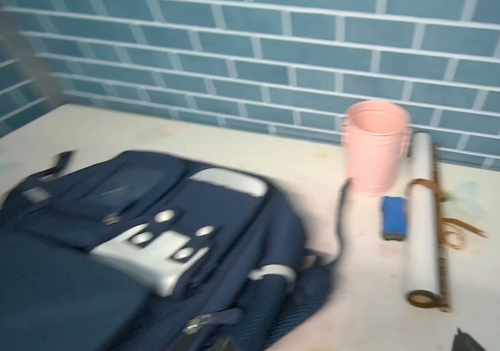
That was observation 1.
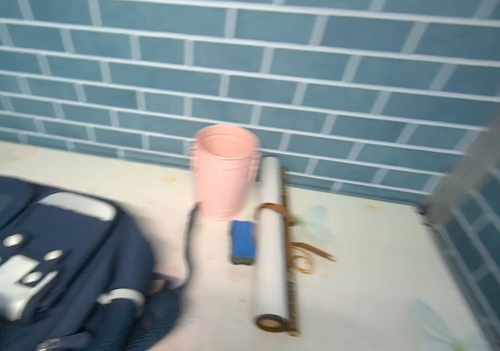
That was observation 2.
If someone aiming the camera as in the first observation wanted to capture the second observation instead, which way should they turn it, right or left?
right

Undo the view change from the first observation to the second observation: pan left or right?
left

